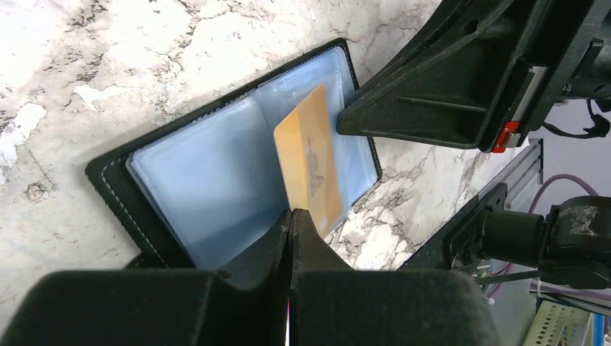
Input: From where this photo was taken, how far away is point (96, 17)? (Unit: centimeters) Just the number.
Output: 11.3
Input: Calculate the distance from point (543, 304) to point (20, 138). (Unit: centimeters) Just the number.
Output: 88.5
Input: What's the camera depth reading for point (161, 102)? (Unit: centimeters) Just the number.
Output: 13.0
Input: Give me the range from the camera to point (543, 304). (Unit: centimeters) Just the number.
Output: 67.5
